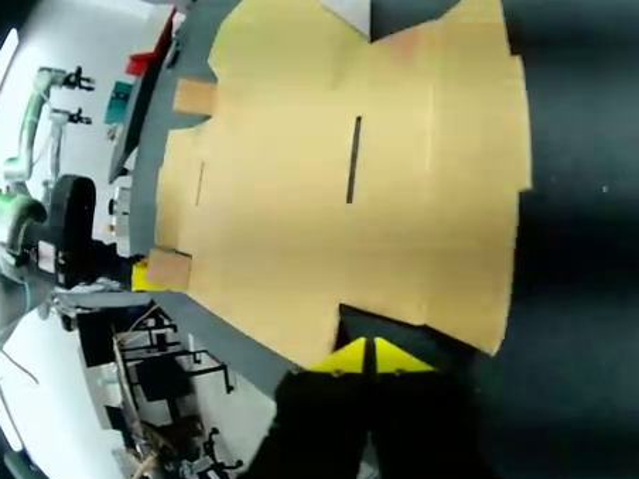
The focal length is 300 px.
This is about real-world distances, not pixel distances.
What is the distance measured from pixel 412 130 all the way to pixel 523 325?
9.1cm

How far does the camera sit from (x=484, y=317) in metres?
0.093

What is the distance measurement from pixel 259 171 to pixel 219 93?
5.56 inches

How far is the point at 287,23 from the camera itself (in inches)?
7.71

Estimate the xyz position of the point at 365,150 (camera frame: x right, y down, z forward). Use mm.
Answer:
(21, -42, 134)

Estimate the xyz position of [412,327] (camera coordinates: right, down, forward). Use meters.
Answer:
(0.037, 0.036, 0.114)

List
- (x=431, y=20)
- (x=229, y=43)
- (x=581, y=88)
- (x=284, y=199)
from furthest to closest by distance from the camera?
(x=229, y=43)
(x=284, y=199)
(x=431, y=20)
(x=581, y=88)

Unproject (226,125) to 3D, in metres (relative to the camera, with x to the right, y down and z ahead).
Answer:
(-0.086, -0.100, 0.243)

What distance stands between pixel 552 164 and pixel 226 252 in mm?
213

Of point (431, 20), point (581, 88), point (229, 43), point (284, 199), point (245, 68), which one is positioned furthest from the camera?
point (229, 43)

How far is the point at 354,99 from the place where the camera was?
0.140 m

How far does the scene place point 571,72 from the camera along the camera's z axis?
0.067 m

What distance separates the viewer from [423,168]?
11.2 centimetres

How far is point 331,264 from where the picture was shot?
0.145 meters

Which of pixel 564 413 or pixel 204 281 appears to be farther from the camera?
pixel 204 281

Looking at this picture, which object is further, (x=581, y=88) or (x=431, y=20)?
(x=431, y=20)

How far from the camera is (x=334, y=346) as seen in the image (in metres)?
0.139

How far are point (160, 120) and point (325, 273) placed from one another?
0.520m

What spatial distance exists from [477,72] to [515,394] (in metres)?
0.130

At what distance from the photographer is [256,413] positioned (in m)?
1.608

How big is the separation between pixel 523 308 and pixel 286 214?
0.432ft

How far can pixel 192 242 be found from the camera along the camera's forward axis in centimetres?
27.6

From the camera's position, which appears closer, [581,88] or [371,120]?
[581,88]
